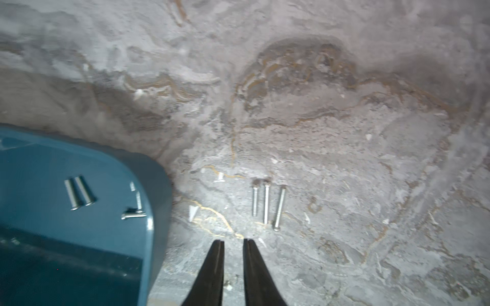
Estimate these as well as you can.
Along the gripper's pointing direction, the storage box at [79, 239] lies ahead of the fingertips by 74 millimeters.
Seen from the wrist camera, the storage box at [79, 239] is offset from the fingertips by 186 millimeters left.
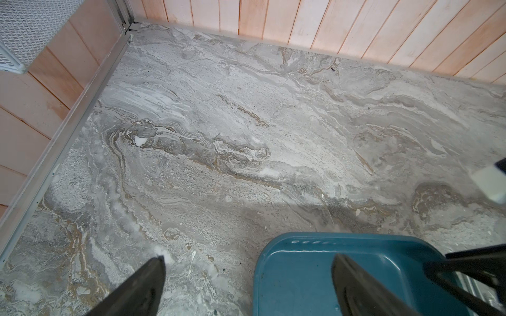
Along the gripper's pointing direction, the storage box at [296, 276] lies ahead of the fingertips by 84 millimeters.
Seen from the wrist camera, the storage box at [296, 276] is offset from the fingertips by 63 millimeters right.
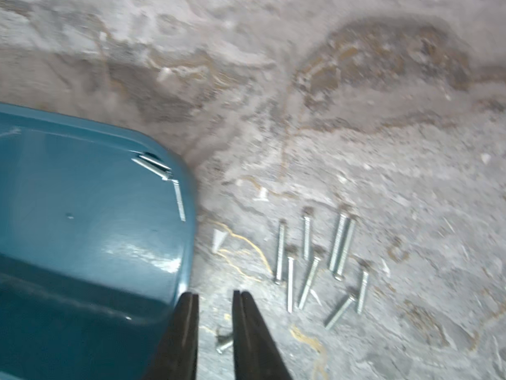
Along the gripper's pointing direction, the storage box at [30, 230] lies ahead of the fingertips by 128 millimeters.
Seen from the wrist camera, the storage box at [30, 230] is offset from the fingertips by 171 millimeters left.
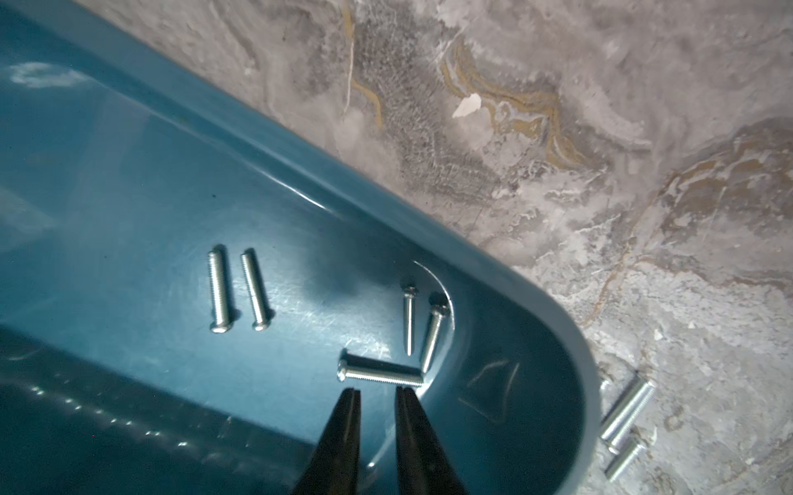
Along the gripper's pointing direction, the box at [129, 192] lies ahead of the fingertips by 44 millimeters.
Seen from the wrist camera, the box at [129, 192] is offset from the fingertips by 102 millimeters left.
